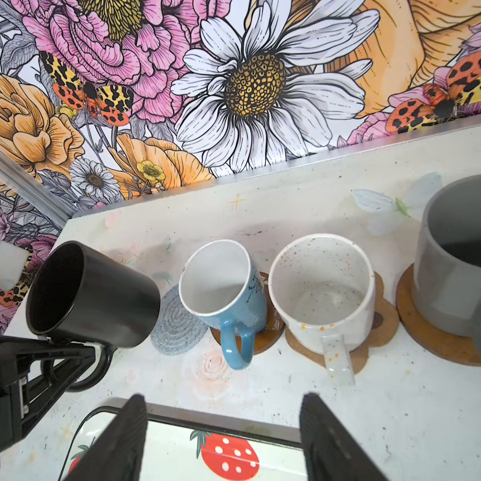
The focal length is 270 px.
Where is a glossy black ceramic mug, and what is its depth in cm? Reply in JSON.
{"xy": [95, 296], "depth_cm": 23.6}
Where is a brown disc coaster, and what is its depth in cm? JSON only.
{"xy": [271, 329], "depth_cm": 33.2}
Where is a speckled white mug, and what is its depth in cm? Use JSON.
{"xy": [325, 292], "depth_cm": 31.9}
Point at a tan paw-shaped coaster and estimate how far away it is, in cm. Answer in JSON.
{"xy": [385, 321], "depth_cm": 28.7}
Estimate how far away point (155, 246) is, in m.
0.530
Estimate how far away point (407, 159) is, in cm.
38.6
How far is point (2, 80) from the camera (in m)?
0.497
